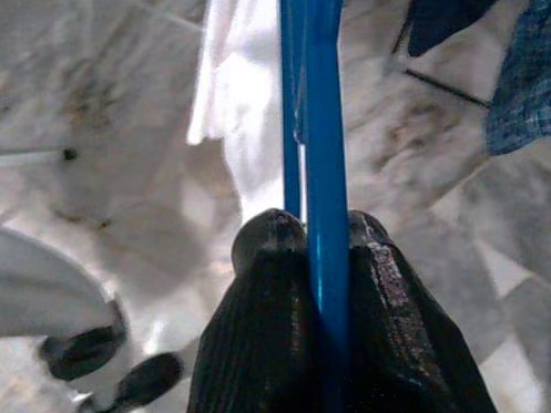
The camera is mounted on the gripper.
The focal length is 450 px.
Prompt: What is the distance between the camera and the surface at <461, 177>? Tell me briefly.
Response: Maybe 958 millimeters.

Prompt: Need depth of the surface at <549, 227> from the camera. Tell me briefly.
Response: About 907 millimeters.

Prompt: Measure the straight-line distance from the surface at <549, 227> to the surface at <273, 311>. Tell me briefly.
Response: Best guess: 1016 millimeters.

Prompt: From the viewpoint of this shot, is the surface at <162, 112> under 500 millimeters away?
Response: Nope.

